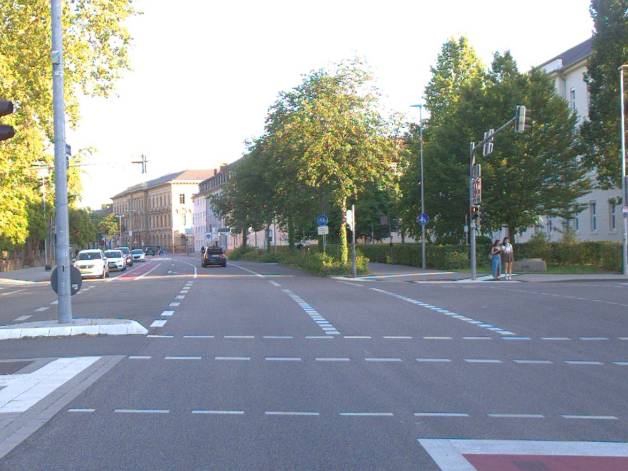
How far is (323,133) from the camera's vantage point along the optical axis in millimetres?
45346

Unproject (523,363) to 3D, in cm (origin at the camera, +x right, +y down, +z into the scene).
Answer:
(282, 165, 1186)

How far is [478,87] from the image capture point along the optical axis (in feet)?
156

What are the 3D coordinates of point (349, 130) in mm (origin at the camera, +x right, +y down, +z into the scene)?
(1934, -5476, 47286)

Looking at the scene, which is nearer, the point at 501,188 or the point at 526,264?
the point at 526,264

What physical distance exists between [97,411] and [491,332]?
9708mm

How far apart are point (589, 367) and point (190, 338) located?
21.0ft

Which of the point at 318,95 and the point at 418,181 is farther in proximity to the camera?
the point at 418,181

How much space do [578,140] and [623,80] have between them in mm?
5890

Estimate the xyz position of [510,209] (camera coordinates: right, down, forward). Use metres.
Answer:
(10.28, -1.30, 45.98)

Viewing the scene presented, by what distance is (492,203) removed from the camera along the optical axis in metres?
46.3

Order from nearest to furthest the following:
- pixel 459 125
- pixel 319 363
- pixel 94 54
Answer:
pixel 319 363
pixel 94 54
pixel 459 125

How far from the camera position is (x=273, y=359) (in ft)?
39.1

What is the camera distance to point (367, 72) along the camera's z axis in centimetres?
4318

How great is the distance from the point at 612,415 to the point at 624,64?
121 feet

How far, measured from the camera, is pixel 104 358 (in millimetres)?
11709

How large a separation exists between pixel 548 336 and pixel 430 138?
40346 millimetres

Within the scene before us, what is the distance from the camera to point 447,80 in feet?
181

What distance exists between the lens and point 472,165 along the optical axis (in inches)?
1832

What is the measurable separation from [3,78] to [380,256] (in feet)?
105

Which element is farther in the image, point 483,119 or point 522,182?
point 483,119

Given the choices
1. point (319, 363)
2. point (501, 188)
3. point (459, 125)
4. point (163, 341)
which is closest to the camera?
point (319, 363)

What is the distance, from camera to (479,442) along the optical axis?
7.02 meters
